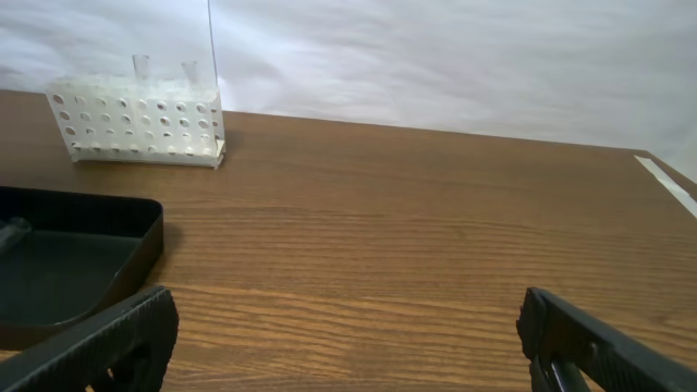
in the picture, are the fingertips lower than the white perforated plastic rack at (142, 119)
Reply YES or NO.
YES

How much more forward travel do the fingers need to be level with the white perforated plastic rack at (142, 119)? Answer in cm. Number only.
34.2

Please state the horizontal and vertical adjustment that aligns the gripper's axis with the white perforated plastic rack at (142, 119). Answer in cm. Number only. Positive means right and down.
[-25.2, 4.3]

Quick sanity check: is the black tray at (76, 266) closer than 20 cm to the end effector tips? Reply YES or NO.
NO

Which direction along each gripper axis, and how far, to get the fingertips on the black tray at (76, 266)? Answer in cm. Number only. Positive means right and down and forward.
[-23.8, 12.3, 16.5]

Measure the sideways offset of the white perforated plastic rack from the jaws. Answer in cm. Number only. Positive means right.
-25.2

